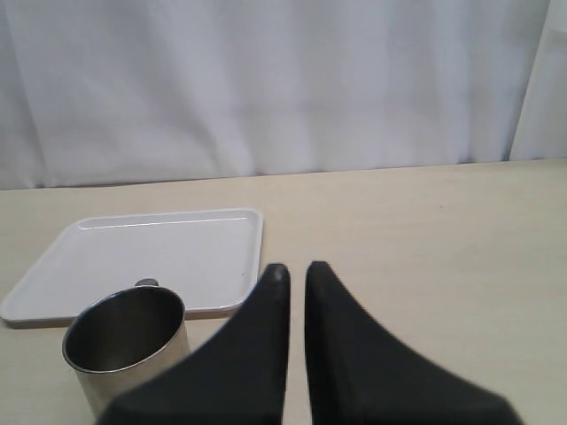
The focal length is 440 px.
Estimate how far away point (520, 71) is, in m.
0.645
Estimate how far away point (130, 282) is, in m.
0.498
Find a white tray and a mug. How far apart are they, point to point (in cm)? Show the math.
White tray: pixel (201, 254), depth ≈ 53.8 cm
Mug: pixel (128, 336), depth ≈ 35.7 cm
Difference across the image ≈ 4.9 cm
Depth difference = 53.8 - 35.7 = 18.1 cm
Total distance = sqrt(difference across the image^2 + depth difference^2) = sqrt(4.9^2 + 18.1^2) = 18.8 cm
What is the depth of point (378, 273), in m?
0.483
